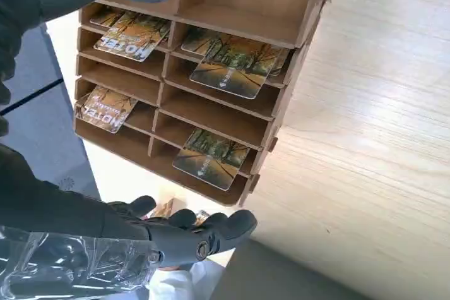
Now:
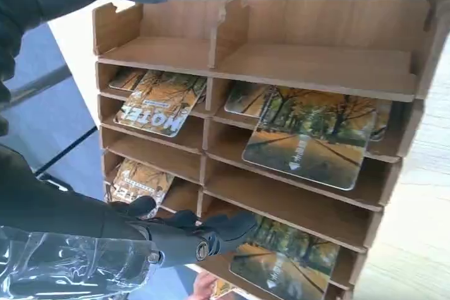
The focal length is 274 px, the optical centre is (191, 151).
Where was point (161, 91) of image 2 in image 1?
[134, 30]
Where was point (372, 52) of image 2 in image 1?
[283, 22]
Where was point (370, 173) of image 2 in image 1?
[270, 99]
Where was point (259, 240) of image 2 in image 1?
[195, 147]
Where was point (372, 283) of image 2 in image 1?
[278, 215]
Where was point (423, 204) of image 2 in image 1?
[312, 146]
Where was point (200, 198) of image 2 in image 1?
[155, 116]
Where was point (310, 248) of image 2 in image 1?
[229, 152]
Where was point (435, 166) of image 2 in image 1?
[319, 116]
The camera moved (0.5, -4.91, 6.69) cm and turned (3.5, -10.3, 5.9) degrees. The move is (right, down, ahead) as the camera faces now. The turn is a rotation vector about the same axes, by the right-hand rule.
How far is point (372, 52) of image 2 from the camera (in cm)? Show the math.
Same point in image 1: (283, 22)
Lens distortion: small
Corrected for the turn = (283, 22) rotated by (-3.5, 10.3, -5.9) degrees = (324, 21)
Shift in x = 324 − 372 = -48 px
Pixels from centre = 324 − 191 = 133 px
Depth = (focal length × move right − pixels from centre × move ahead) ÷ shift = (274 × 0.5 − 133 × 6.69) ÷ (-48) = (137 − 889.77) ÷ (-48) = -752.77 ÷ (-48) = 15.7 cm
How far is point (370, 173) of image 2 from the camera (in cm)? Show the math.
Same point in image 1: (270, 99)
Lens distortion: small
Corrected for the turn = (270, 99) rotated by (-3.5, 10.3, -5.9) degrees = (320, 102)
Shift in y = 102 − 173 = -71 px
Pixels from centre = 102 − 151 = -49 px
Depth = (focal length × move down − pixels from centre × move ahead) ÷ shift = (274 × (-4.91) − (-49) × 6.69) ÷ (-71) = (-1345.34 − (-327.81)) ÷ (-71) = -1017.53 ÷ (-71) = 14.3 cm
